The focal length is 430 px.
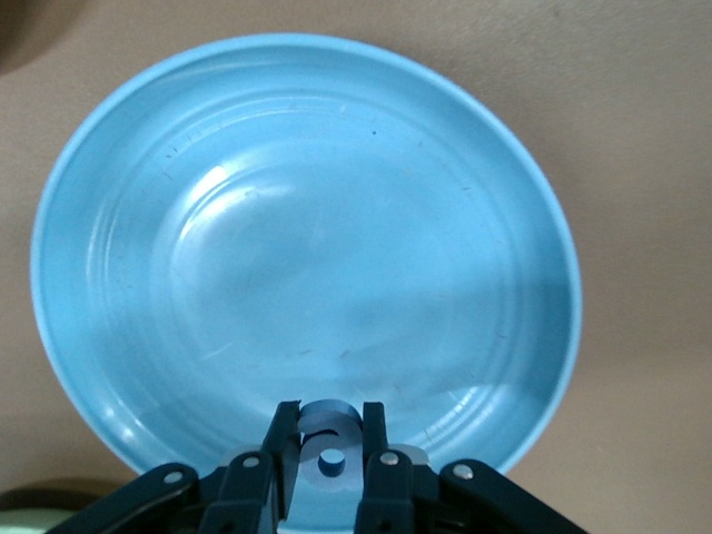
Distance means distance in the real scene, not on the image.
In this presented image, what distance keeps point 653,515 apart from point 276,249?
0.726ft

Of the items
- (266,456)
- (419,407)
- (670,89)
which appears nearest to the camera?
(266,456)

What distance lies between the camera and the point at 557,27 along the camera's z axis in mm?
141

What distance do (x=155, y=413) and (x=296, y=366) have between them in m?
0.07

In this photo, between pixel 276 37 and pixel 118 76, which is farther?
pixel 118 76

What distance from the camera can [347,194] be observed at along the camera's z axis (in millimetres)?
158

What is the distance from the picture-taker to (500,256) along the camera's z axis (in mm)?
158

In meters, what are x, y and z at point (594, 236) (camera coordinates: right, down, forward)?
(0.090, -0.012, 0.164)

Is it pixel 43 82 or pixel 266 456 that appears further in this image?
pixel 43 82

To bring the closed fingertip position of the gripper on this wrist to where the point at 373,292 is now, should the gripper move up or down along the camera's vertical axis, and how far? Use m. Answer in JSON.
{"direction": "up", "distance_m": 0.051}

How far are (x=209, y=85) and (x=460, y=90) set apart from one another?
79mm

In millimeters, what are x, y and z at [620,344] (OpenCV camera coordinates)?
(109, 32, 178)

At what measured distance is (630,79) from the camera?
0.14 meters

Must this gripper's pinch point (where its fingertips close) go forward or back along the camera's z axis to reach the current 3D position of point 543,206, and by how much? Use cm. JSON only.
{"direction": "back", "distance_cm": 2.5}

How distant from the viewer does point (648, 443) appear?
194mm

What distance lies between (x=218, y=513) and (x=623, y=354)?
0.17m

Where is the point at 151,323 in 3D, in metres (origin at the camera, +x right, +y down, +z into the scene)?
(-0.086, 0.023, 0.179)

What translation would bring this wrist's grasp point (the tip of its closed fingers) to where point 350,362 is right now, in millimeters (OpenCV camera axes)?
(8, -21, 17)

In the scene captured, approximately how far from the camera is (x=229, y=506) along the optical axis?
0.09 meters

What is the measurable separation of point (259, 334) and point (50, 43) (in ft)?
0.43

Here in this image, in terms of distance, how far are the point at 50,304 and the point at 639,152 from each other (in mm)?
224

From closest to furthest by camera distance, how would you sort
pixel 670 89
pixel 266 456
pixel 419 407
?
pixel 266 456
pixel 670 89
pixel 419 407

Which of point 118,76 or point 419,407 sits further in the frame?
point 419,407

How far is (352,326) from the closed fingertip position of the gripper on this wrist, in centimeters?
3.9

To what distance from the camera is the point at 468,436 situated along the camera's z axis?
0.18 m

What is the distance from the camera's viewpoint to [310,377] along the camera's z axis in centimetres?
18.5

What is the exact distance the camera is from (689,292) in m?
0.17
